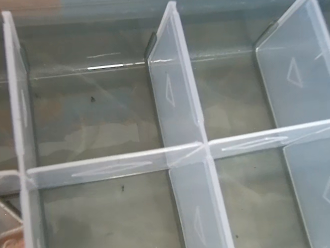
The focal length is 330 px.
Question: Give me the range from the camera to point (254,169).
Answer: 8.0 inches

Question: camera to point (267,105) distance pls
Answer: 8.5 inches

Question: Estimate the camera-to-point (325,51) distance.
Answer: 6.6 inches

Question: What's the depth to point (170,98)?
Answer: 6.6 inches

